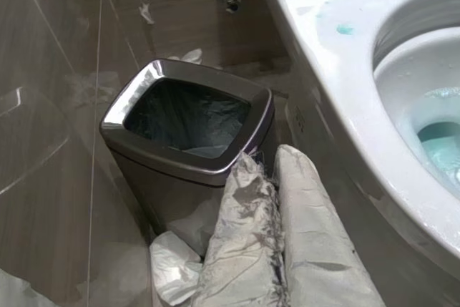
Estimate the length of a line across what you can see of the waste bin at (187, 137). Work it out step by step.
Real size ~ 24.0 cm
Endpoints: (139, 203), (234, 75)
Size in pixels = sqrt((234 - 139)**2 + (203 - 75)**2) = 159 px
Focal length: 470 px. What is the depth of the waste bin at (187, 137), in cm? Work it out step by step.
Distance = focal length * real size / size in pixels = 470 * 24.0 / 159 = 70.9 cm
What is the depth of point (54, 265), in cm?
43.3
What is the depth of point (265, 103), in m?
0.65
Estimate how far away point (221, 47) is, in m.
1.09
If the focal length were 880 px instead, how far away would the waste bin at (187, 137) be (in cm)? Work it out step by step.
Distance = focal length * real size / size in pixels = 880 * 24.0 / 159 = 132.8 cm
